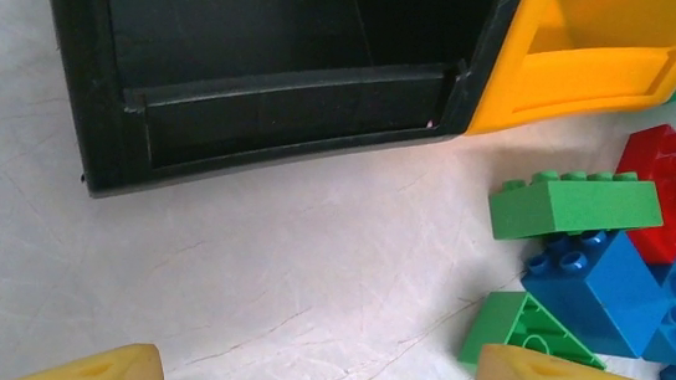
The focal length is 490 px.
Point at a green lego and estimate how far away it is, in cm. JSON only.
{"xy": [575, 201], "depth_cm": 18.4}
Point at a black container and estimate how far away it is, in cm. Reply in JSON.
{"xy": [241, 25], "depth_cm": 17.3}
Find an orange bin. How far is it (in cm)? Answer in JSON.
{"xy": [616, 18], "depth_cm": 22.4}
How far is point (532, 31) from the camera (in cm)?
14.8
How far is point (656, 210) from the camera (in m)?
0.20
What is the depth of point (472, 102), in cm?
15.7
